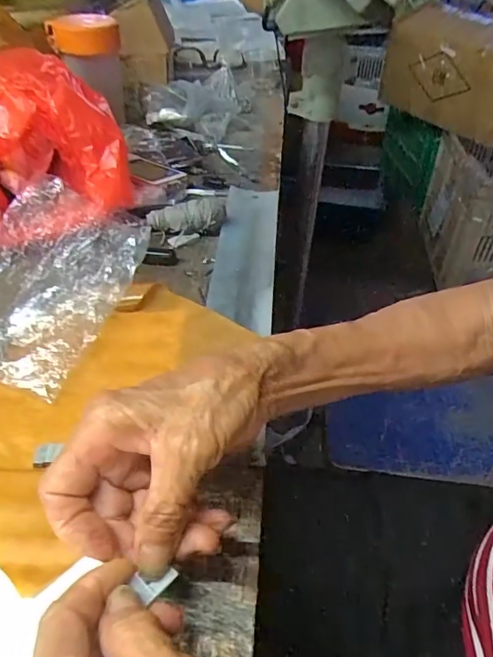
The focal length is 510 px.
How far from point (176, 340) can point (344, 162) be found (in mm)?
1792

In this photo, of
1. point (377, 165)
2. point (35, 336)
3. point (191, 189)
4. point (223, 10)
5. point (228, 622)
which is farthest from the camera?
point (377, 165)

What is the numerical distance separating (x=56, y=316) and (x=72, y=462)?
0.171m

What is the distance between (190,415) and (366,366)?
0.120 m

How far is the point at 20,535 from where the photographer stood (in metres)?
0.254

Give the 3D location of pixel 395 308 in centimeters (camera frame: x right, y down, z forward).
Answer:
(9.2, -1.2, 31.1)

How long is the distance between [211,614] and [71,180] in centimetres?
42.3

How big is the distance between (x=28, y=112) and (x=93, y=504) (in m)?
0.353

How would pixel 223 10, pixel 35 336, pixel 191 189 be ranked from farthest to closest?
1. pixel 223 10
2. pixel 191 189
3. pixel 35 336

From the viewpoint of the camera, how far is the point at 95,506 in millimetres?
230

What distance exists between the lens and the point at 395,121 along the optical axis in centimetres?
179.1

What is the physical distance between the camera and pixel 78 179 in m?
0.503

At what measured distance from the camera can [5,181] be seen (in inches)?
19.05

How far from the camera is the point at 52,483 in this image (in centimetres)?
21.8

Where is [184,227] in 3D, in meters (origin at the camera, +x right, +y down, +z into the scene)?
(-0.058, -0.095, 0.472)

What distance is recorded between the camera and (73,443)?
0.722 feet

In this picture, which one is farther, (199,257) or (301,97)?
(301,97)

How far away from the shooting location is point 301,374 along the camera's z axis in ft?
0.870

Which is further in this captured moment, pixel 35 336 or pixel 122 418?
pixel 35 336

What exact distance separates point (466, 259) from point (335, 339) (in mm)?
1270

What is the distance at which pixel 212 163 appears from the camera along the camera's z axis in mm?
612

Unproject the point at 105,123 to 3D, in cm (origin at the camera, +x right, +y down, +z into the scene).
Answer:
(-12.9, -18.7, 46.0)

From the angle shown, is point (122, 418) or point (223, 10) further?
point (223, 10)
